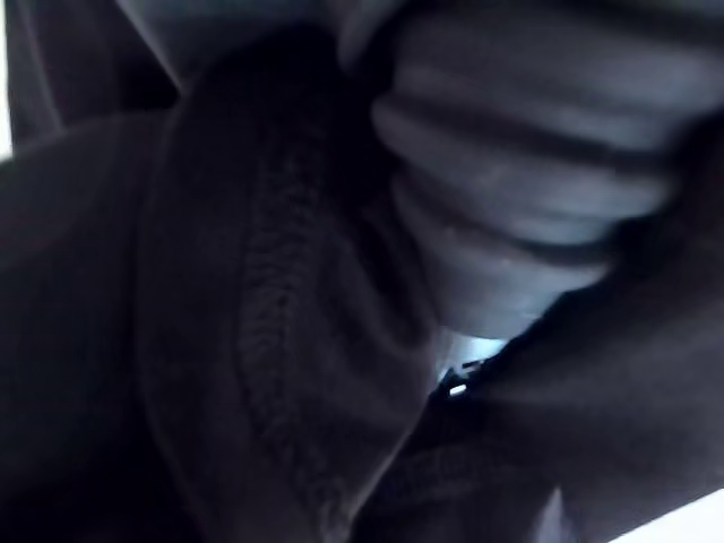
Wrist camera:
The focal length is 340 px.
**Question:** Can you see the hanging black cloth?
**Answer:** yes

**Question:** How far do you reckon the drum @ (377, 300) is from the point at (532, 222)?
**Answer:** I don't see the drum anywhere in the frame.

**Question:** Camera-to-point at (234, 430) range?
**Answer:** About 52 mm.

